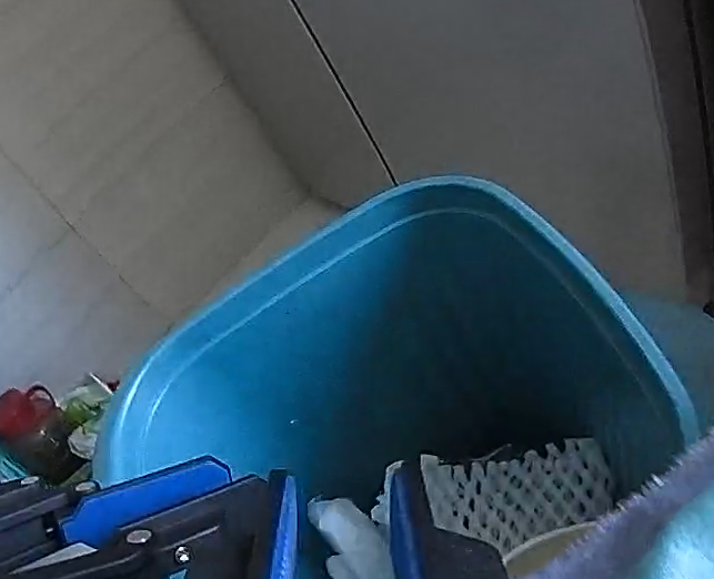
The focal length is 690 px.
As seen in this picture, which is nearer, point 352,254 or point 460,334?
point 352,254

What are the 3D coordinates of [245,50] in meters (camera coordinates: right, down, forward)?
(-0.187, -0.410, 1.105)

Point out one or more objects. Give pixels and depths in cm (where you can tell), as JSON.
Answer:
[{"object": "white foam net", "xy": [531, 477]}, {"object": "teal bin", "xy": [442, 194], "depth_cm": 27.0}]

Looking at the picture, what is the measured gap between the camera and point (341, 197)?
4.384 ft

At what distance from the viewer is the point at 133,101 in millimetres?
1211

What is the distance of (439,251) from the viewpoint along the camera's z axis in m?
0.29

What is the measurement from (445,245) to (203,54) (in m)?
1.11

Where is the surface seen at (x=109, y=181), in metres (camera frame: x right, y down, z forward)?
(-0.476, -0.213, 1.246)

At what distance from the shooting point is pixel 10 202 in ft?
3.75

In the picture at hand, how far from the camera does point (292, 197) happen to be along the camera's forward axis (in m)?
1.51

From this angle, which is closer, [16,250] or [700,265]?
[700,265]

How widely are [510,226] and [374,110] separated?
0.73 m

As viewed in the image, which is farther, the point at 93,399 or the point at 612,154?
the point at 93,399

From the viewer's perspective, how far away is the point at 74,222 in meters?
1.24

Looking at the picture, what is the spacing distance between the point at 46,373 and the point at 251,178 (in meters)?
0.60

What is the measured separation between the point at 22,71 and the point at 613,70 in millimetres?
986

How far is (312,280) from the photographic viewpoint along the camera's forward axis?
11.43 inches

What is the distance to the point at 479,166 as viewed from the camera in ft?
2.78
